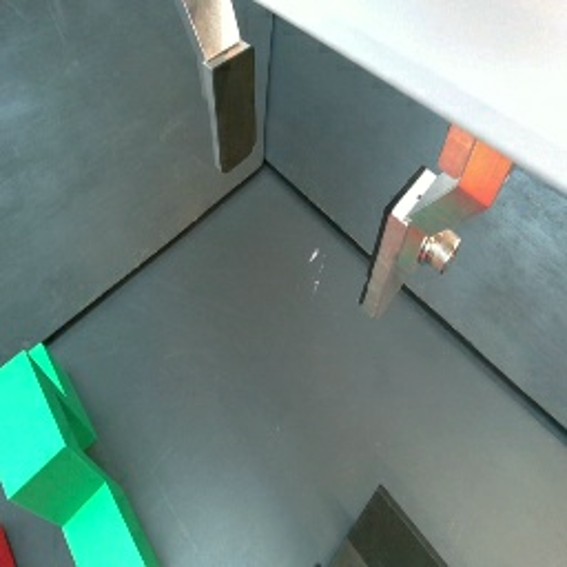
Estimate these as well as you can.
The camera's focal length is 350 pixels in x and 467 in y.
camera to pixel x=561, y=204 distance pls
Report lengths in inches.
10.3 in
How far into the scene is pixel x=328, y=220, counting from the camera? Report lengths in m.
0.404 m
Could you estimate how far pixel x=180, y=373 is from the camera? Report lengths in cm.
31.4 cm
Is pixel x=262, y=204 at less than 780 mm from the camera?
yes
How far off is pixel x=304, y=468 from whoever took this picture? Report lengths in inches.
10.9 in
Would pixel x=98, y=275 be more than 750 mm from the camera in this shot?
no
